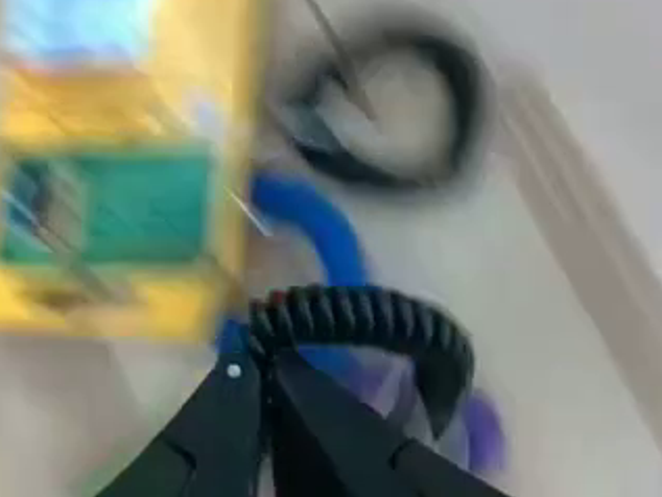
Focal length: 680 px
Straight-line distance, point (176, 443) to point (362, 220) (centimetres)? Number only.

11.7

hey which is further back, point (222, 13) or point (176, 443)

point (222, 13)

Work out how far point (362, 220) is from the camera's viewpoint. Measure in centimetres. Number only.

18.3

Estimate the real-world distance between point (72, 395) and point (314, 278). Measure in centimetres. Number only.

7.1

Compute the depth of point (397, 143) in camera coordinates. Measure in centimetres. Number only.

18.7

